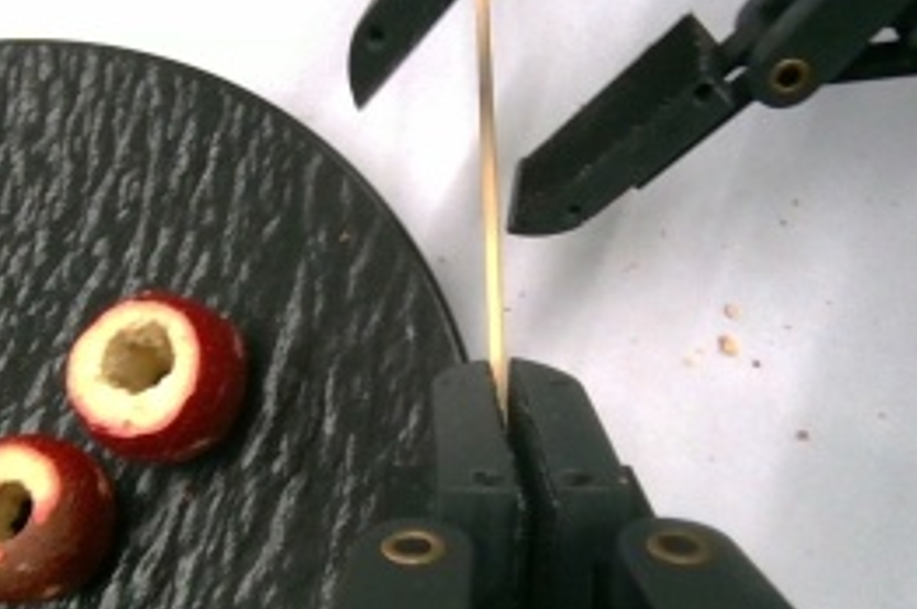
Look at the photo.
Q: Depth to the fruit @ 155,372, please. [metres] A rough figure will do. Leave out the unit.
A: 0.14
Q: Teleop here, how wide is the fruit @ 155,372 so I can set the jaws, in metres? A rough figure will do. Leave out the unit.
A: 0.03
